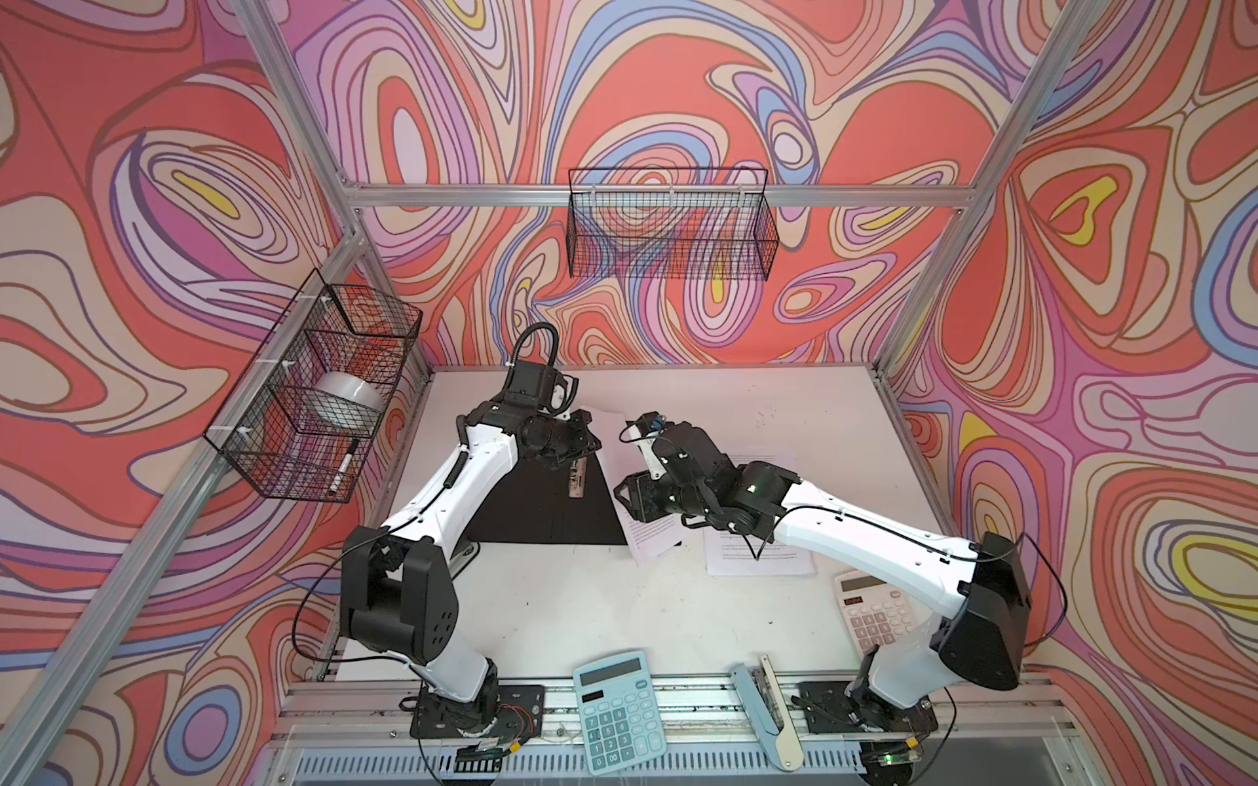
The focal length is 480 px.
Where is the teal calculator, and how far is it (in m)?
(618, 706), 0.733 m
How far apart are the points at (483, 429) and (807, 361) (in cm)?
96.5
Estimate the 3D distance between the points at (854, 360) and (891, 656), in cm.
86.0
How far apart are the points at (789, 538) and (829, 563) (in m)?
0.457
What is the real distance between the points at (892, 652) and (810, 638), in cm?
23.1
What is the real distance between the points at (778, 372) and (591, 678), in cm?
85.0
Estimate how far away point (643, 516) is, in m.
0.655
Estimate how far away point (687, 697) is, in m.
0.777
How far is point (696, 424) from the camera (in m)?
1.127
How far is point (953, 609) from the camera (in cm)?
43.8
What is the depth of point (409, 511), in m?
0.480
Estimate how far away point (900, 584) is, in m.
0.472
